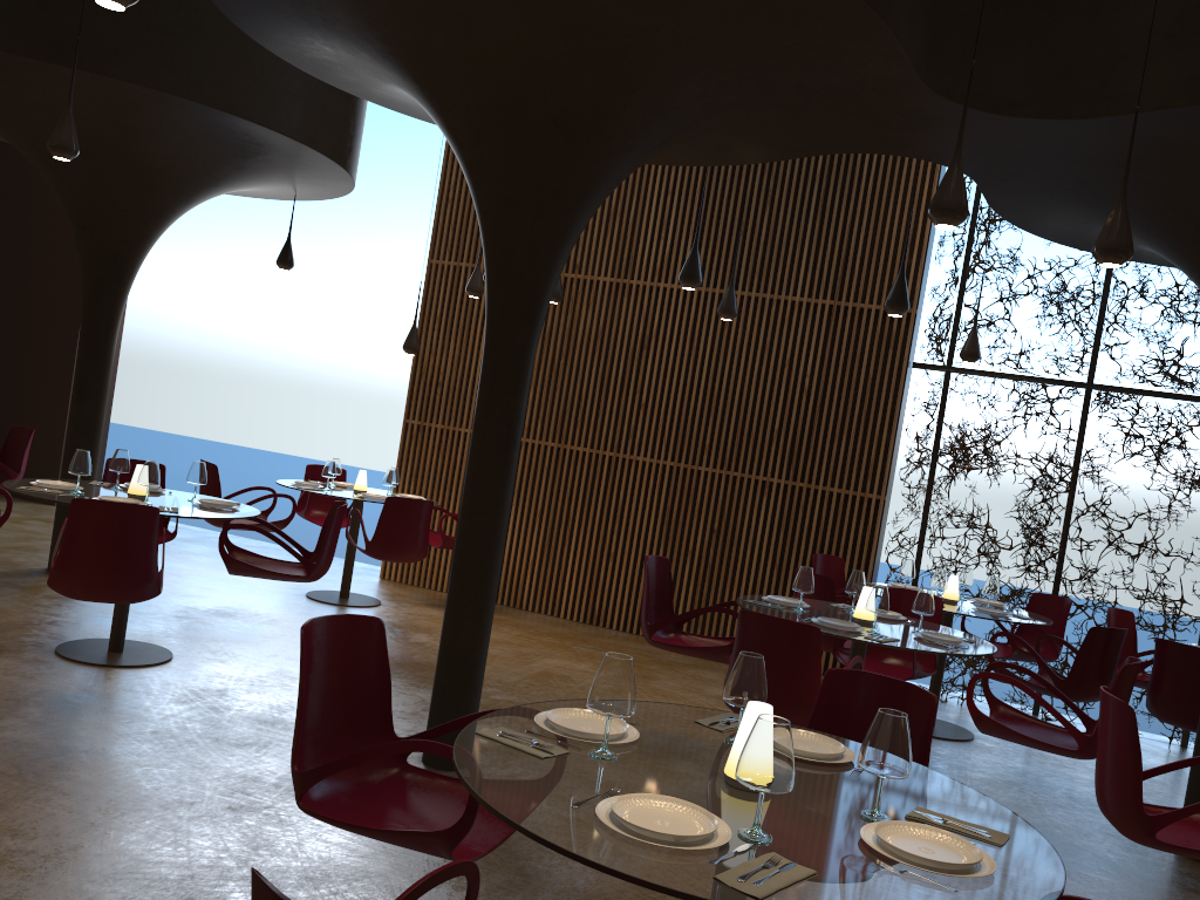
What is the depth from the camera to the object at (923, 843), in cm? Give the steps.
Edges: (863, 827), (978, 863)
Actual size across the line of sight ≈ 30.4 cm
Size in pixels = √((978 - 863)² + (863 - 827)²) = 121 px
Focal length ≈ 1040 px
Depth = focal length × actual size / size in pixels = 1040 × 30.4 / 121 = 261.3 cm
